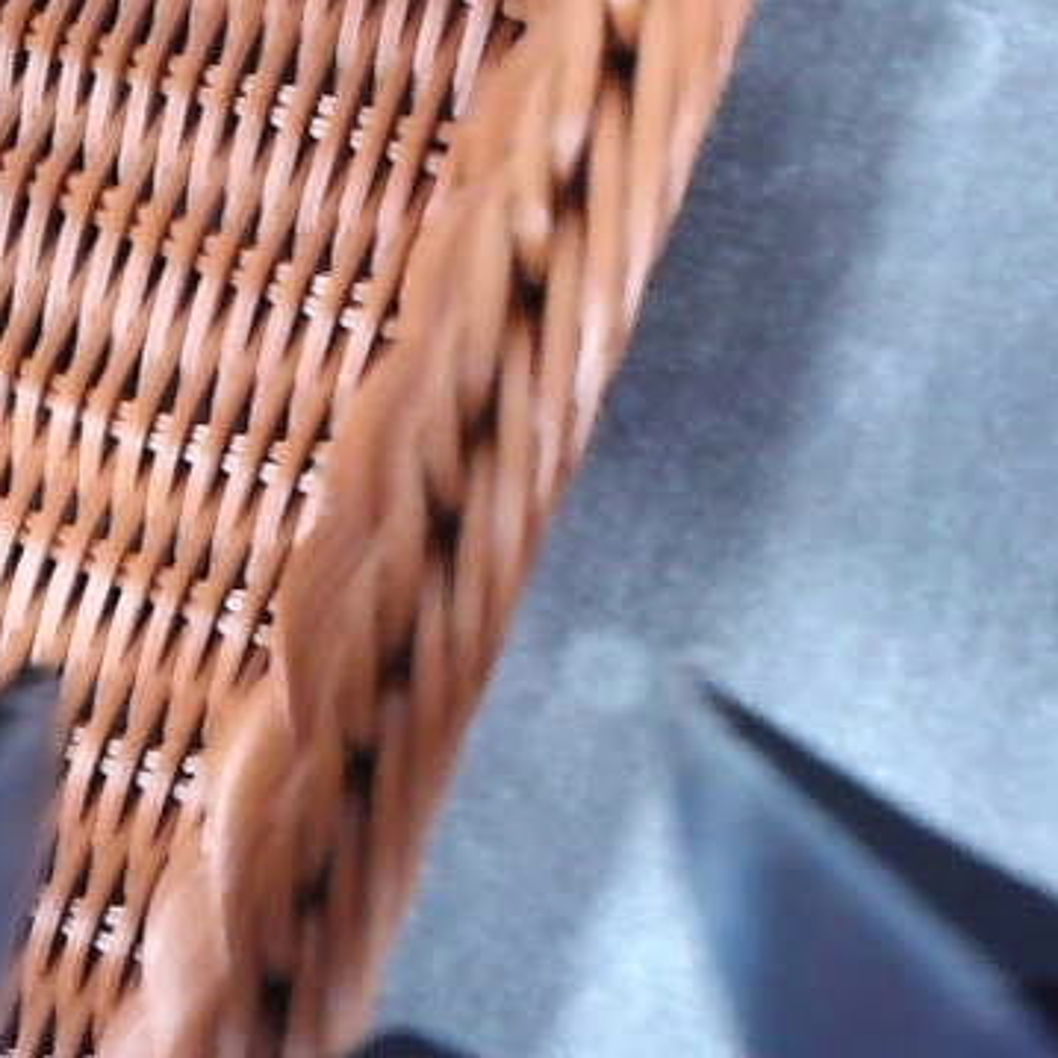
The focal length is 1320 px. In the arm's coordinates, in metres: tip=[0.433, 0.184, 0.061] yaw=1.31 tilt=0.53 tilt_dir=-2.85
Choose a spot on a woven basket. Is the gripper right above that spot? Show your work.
Woven basket: at (57, 201)
Spot straight below the gripper: (384, 697)
Gap right in the image ~ -0.060 m
Gap up in the image ~ 0.063 m
Image right, in the arm's axes = (cos(yaw), sin(yaw)) = (cos(1.31), sin(1.31)) = (0.258, 0.966)
Image up, in the arm's axes = (-sin(yaw), cos(yaw)) = (-0.966, 0.258)
Move = gap right * image right + gap up * image up = -0.060 * (0.258, 0.966) + 0.063 * (-0.966, 0.258) = (-0.076, -0.042) m
New position = tip + move = (0.433, 0.184) + (-0.076, -0.042) = (0.357, 0.142) m
Distance to move = sqrt((-0.076)**2 + (-0.042)**2) = 0.087 m
Lined up (within 0.02 m)? 0.087 >= 0.02, so no
